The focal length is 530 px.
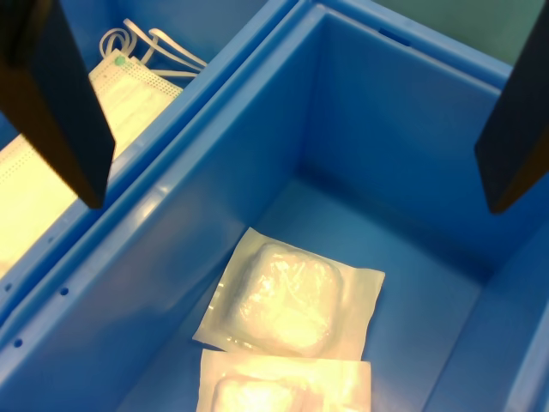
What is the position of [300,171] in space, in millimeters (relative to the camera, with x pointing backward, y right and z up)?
(-326, 15, 21)

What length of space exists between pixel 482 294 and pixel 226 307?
0.136 m

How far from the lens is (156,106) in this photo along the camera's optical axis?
33.1 centimetres

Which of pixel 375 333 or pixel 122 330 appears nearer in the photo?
pixel 122 330

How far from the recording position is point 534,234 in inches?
9.76

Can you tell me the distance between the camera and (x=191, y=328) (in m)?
0.275

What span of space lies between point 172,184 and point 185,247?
0.046 meters

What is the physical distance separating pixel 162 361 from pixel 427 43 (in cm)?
19.4

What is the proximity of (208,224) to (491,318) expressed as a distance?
0.132 metres

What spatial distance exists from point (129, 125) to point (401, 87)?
0.557 ft

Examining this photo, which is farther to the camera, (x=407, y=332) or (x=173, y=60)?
(x=173, y=60)

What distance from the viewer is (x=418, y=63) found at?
218 millimetres

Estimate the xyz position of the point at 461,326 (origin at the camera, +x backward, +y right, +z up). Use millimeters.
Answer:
(-280, 97, -64)

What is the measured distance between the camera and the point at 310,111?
279 mm

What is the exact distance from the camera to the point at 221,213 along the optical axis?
9.58 inches

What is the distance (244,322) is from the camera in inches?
10.21

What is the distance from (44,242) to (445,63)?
0.163m

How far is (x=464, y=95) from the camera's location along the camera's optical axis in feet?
0.710

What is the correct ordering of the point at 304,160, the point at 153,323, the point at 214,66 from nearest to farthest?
the point at 214,66 → the point at 153,323 → the point at 304,160

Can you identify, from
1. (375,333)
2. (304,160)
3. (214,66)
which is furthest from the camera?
(304,160)

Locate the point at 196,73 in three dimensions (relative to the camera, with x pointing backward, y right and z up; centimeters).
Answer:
(-34.5, -5.2, 8.5)

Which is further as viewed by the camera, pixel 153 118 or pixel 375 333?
pixel 153 118

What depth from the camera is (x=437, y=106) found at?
23.0cm
